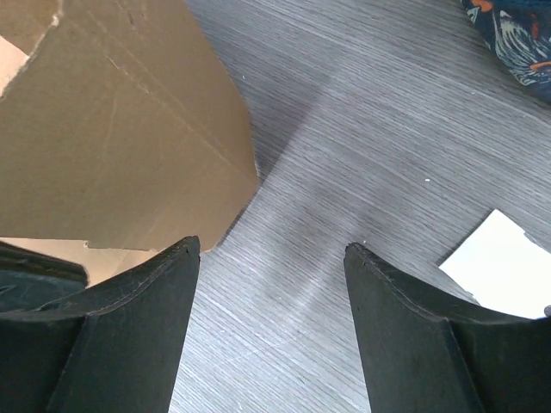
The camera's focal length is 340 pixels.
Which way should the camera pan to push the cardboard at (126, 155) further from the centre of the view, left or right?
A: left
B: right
B
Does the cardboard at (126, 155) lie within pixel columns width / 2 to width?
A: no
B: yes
A
